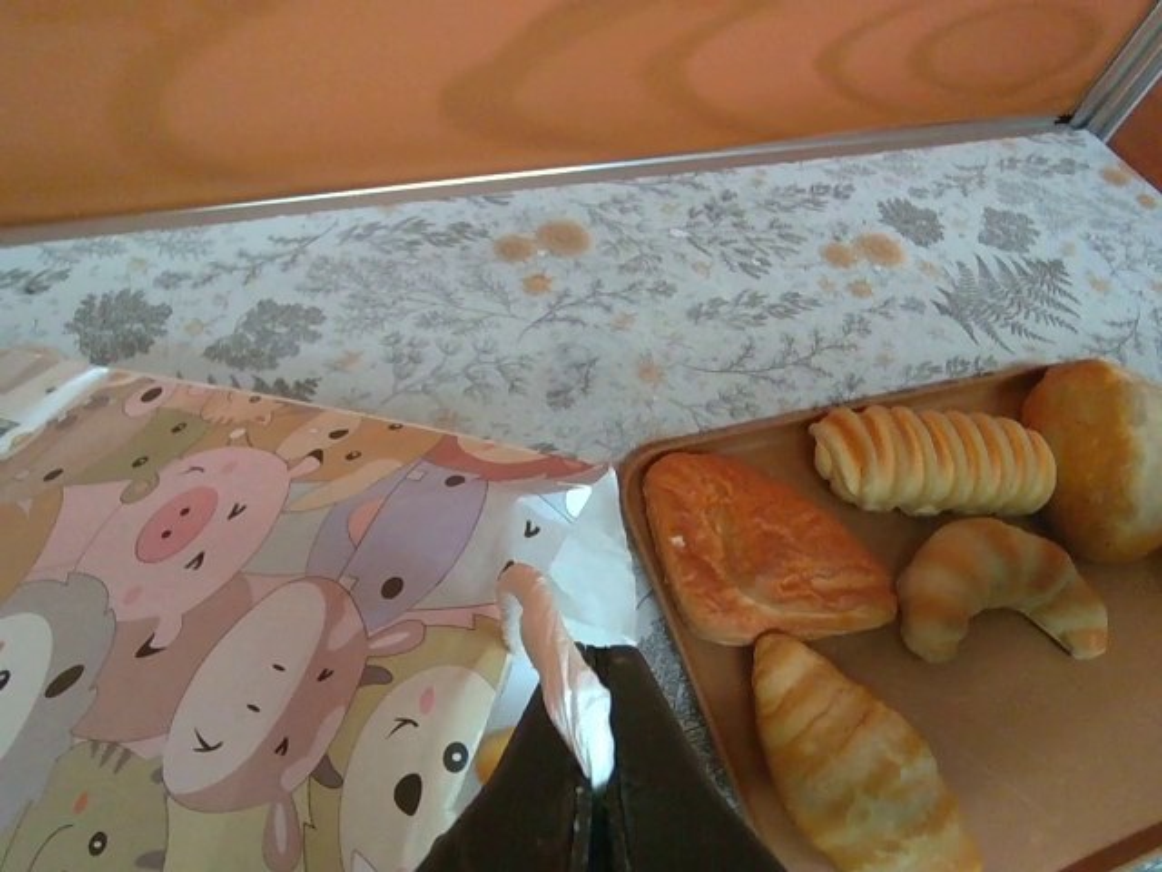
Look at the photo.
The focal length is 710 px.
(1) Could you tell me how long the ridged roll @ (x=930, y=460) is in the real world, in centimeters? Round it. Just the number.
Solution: 14
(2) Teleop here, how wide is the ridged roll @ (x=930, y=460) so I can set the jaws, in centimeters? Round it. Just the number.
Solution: 6
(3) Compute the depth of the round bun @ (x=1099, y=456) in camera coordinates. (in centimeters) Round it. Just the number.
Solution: 41
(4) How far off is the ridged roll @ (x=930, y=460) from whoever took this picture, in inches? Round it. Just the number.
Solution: 16
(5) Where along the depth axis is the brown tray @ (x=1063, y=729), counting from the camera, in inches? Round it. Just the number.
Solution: 14
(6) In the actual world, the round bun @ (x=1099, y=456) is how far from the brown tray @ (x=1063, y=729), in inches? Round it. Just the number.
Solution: 6
